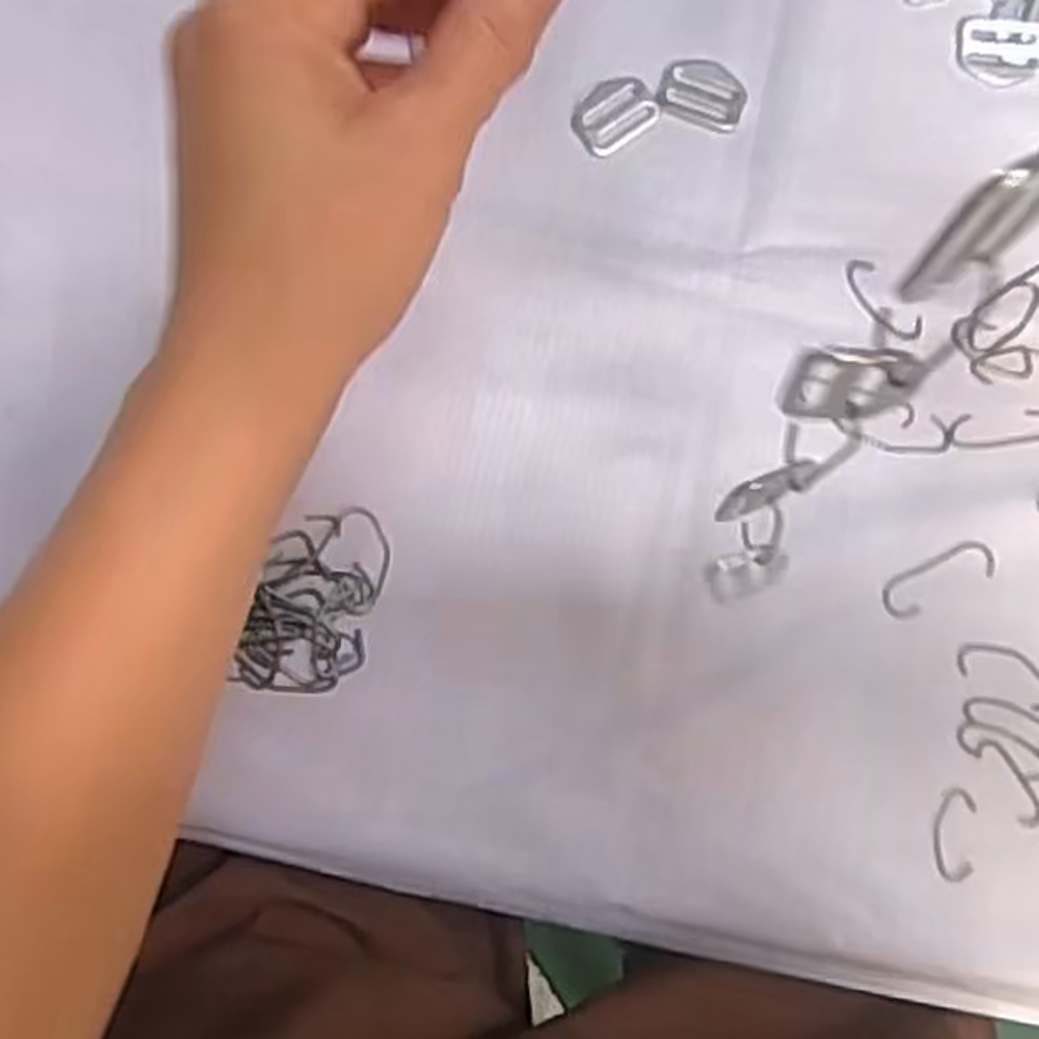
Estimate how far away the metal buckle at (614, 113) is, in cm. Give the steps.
Edge pixels: (577, 140), (648, 87)
Actual size: about 3.3 cm
Apparent size = sqrt((648 - 577)^2 + (140 - 87)^2) = 89 px
Focal length: about 1160 px
Depth = focal length * actual size / apparent size = 1160 * 3.3 / 89 = 43.0 cm
